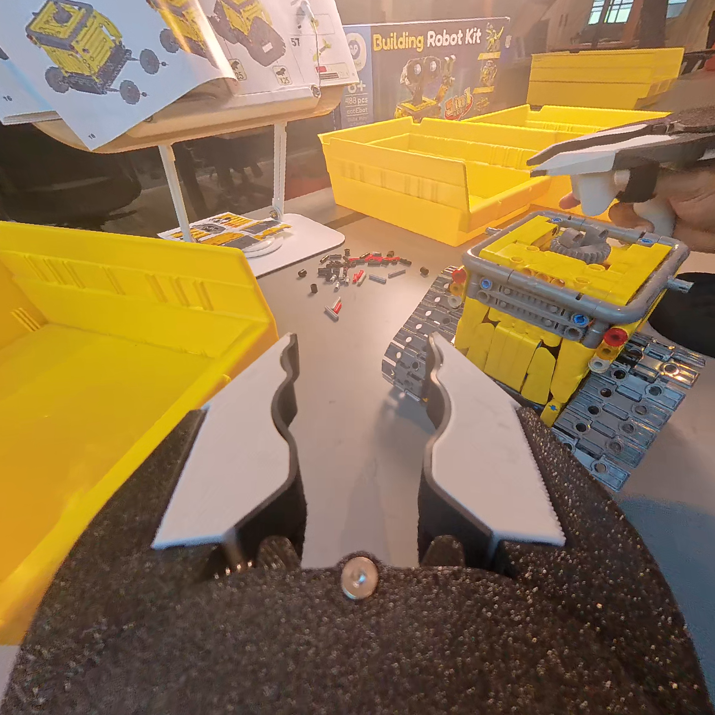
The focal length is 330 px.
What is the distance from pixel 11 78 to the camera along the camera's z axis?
9.94 inches

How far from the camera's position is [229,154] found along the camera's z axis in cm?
157.4

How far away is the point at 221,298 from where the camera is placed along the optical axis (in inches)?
10.20

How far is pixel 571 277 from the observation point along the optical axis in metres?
0.152

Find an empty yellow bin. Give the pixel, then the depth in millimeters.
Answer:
(105, 360), 309 millimeters

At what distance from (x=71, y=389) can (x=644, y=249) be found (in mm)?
413

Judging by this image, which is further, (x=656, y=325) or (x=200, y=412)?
(x=656, y=325)

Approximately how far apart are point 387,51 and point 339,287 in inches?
18.06

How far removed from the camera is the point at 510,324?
0.177m

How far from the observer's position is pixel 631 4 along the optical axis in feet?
11.756

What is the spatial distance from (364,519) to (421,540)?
0.034 m

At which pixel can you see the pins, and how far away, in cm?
[355, 266], 42.1 cm

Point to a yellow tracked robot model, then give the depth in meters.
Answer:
(570, 317), 0.152 meters

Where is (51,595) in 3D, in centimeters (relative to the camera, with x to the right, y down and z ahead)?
(-5.0, 3.9, 5.4)

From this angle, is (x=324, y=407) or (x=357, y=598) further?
(x=324, y=407)

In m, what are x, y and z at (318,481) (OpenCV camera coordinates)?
(-0.024, 0.080, 0.208)

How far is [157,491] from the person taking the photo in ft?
0.229

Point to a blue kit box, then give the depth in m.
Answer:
[425,72], 0.591 m

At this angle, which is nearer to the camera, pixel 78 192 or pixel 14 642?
pixel 14 642

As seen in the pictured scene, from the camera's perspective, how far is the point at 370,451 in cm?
22.2

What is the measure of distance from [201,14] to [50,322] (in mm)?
324
